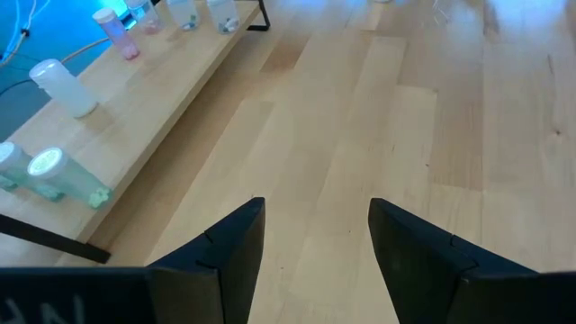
Input: Sideways and up-down adjustment to point the claw at the white bottle located at (50, 76)? (Unit: cm) Roughly is fine. Answer in a sentence.
Output: To aim the arm at the white bottle located at (50, 76), jog it 27 centimetres left and 4 centimetres up.
Input: If I'm looking through this camera, how far away is the white bottle located at (50, 76)? (Unit: cm) Roughly is fine. Answer in a sentence.
Output: In this image, the depth of the white bottle located at (50, 76) is roughly 31 centimetres.
Input: In image space from the wrist cam, does the gripper go up or down toward the cap located at (104, 14)? Answer in a sentence.
Output: In the wrist camera image, pointing straight at the cap located at (104, 14) requires the gripper to move up.
Input: how far ahead of the gripper tips is the small pale bottle located at (52, 167) along its axis
(Unit: cm) Roughly is fine. Answer in a sentence.
Output: The fingertips would come level with the small pale bottle located at (52, 167) after a forward move of 11 centimetres.
Input: How far laterally do the gripper fingers have to travel to be aligned with the cap located at (104, 14)? (Unit: cm) Roughly is fine. Answer in a sentence.
Output: Seen from the wrist camera, the cap located at (104, 14) is offset from the fingertips by 24 centimetres left.
Input: In this wrist-cam shot, is the small pale bottle located at (52, 167) on the left or the right side of the fingers? Answer in a sentence.
Output: To bring the tool in line with the small pale bottle located at (52, 167), nudge it left.
Input: In the approach direction, what's the distance between the fingertips and the cap located at (104, 14)? (Unit: cm) Roughly is fine. Answer in a sentence.
Output: Only counting the approach direction, the cap located at (104, 14) is forward of the fingertip plane by 30 centimetres.
